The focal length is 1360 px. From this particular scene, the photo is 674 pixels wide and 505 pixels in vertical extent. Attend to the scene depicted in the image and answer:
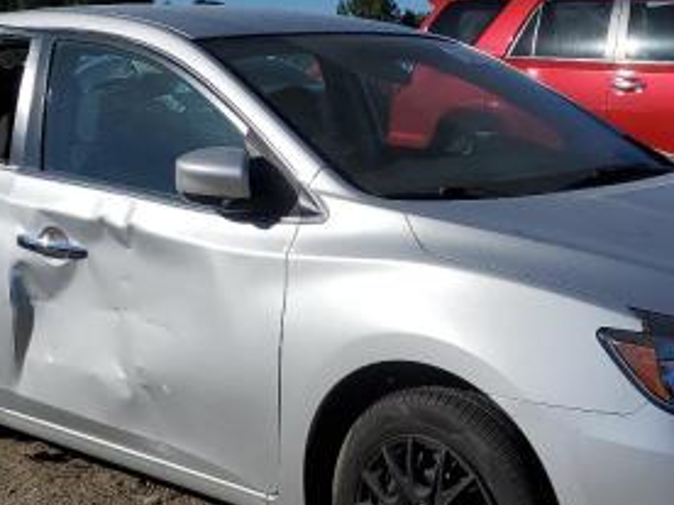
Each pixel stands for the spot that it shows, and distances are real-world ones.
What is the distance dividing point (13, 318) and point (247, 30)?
116 cm

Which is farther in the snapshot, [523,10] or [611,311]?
[523,10]

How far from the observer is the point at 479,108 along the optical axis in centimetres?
432

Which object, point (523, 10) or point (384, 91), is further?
point (523, 10)

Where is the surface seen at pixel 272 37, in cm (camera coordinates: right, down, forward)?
(-20, -66, 423)

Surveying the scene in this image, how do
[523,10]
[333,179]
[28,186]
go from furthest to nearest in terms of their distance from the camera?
[523,10]
[28,186]
[333,179]

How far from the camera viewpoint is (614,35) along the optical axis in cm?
926

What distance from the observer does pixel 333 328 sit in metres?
3.36

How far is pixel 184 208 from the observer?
3790mm

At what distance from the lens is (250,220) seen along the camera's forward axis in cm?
363

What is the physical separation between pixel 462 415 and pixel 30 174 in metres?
1.81

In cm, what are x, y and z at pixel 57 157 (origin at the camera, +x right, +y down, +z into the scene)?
(-86, -29, 425)

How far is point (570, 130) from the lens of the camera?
442cm

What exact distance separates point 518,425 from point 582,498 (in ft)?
0.71

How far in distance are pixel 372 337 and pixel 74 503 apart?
170 cm

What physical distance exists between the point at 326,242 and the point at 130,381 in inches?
32.0

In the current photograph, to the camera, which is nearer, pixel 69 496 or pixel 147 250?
pixel 147 250

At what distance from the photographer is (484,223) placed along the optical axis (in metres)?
3.38

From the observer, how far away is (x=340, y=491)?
3385 millimetres

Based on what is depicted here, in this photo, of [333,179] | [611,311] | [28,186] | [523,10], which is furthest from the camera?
[523,10]

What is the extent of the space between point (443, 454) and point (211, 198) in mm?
971

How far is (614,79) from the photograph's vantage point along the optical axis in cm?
912

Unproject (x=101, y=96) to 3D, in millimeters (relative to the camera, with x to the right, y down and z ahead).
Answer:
(-726, -480, 4246)
